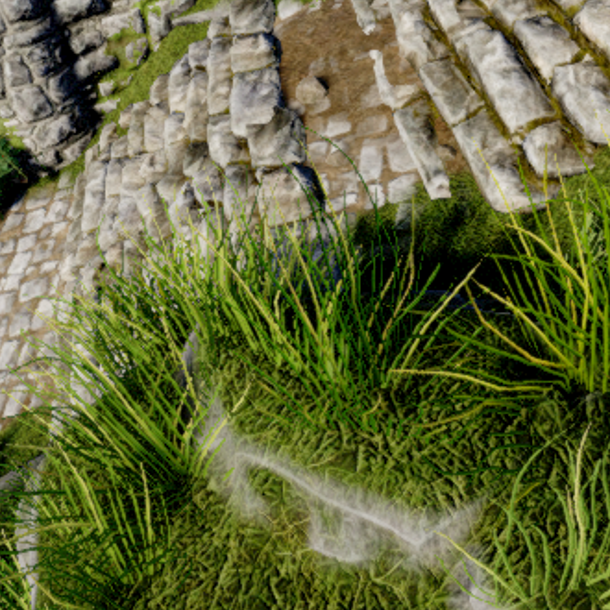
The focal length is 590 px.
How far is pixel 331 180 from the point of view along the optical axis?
488cm

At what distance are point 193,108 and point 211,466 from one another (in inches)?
195

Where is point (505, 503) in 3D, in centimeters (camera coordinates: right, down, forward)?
(62, 61, 191)

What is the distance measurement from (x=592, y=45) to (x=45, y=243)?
6400 mm

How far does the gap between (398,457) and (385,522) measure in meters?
0.20

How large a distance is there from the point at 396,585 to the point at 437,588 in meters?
0.13

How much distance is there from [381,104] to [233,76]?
172cm

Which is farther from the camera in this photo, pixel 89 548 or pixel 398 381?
pixel 89 548

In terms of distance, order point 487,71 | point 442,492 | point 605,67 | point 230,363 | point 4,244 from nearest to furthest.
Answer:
point 442,492, point 230,363, point 605,67, point 487,71, point 4,244

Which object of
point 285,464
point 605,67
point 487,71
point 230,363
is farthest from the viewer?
point 487,71

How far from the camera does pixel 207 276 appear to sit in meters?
2.36

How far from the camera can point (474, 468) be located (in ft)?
6.37

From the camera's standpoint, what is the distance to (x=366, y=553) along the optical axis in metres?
1.99

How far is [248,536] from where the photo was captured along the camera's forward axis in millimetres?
2199

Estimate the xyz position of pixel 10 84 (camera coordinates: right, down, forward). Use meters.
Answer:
(-3.83, -2.88, 7.40)

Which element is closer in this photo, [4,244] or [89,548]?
[89,548]

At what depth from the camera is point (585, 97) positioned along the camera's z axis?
3.86 m

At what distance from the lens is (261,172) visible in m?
5.01

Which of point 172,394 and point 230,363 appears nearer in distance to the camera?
point 230,363

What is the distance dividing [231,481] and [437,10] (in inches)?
180

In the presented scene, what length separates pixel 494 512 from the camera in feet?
6.22

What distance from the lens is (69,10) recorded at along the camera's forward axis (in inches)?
287

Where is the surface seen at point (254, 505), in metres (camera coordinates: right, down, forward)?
(-0.18, 0.71, 2.15)
